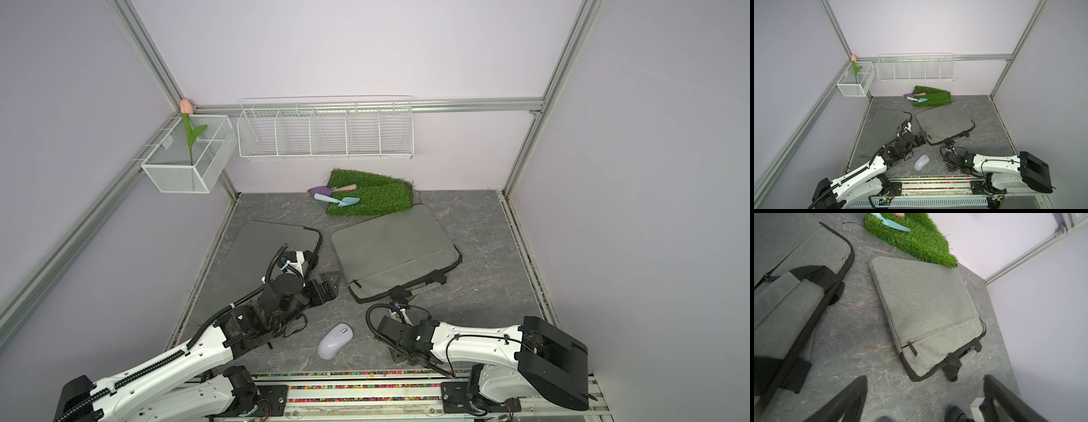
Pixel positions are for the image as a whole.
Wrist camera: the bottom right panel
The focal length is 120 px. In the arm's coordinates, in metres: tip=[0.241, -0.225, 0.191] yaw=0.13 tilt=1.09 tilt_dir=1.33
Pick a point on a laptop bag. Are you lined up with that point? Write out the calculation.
Laptop bag: pixel (925, 303)
Spot straight below the gripper: (868, 383)
Error right in the picture ≈ 0.101 m
Error up in the picture ≈ 0.182 m
Picture right, in the arm's axes = (cos(yaw), sin(yaw)) = (cos(0.13), sin(0.13)) = (0.992, 0.130)
Picture up, in the arm's axes = (-sin(yaw), cos(yaw)) = (-0.130, 0.992)
Move = error right × picture right + error up × picture up = 0.101 × (0.992, 0.130) + 0.182 × (-0.130, 0.992) = (0.077, 0.194) m
New position = tip + move = (0.241, -0.225) + (0.077, 0.194) = (0.318, -0.031) m
Length of the move = √(0.077² + 0.194²) = 0.209 m
Lined up (within 0.02 m)? 0.209 ≥ 0.02, so no
